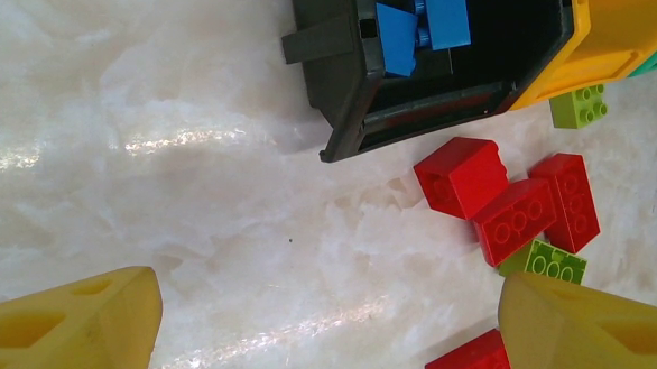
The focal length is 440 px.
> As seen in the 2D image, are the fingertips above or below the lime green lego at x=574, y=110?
Below.
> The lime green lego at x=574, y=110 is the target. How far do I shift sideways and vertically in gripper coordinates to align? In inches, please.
Right: 6.8 in and down: 2.0 in.
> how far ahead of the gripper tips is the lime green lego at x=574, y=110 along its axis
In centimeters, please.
21.6 cm.
